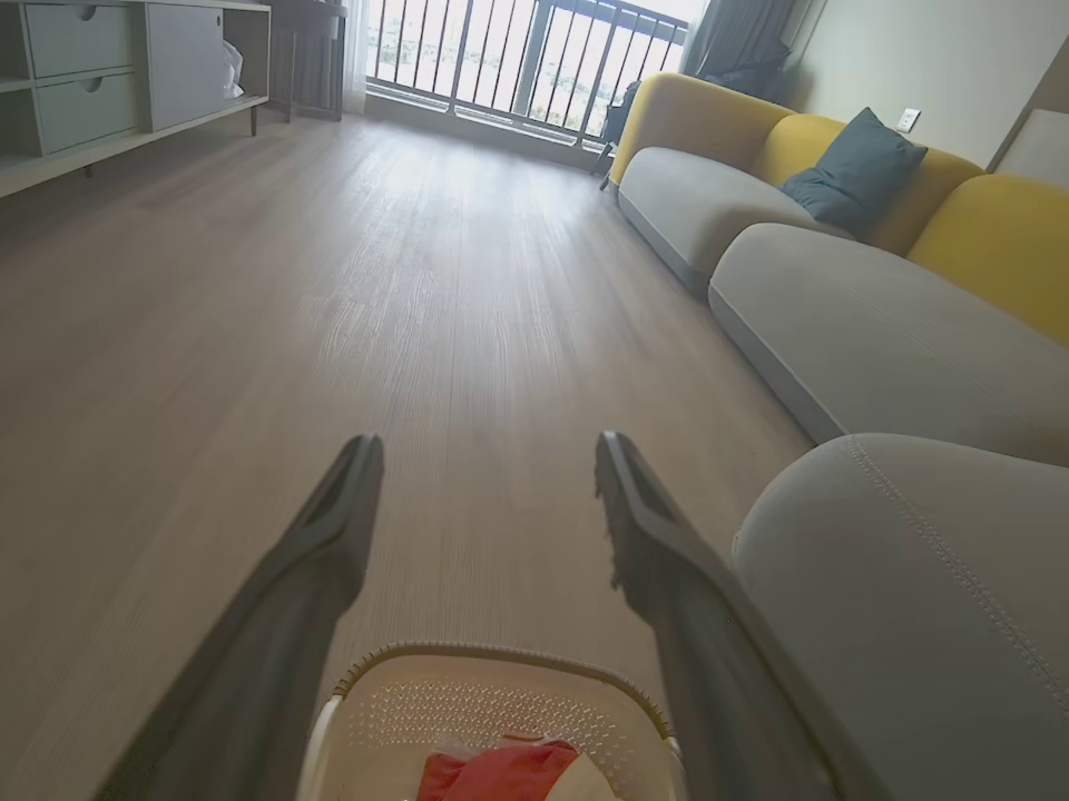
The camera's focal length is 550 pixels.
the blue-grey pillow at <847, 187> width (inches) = 12.7
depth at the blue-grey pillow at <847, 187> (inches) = 62.8
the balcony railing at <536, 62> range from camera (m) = 2.982
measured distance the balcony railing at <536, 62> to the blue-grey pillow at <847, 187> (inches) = 79.0
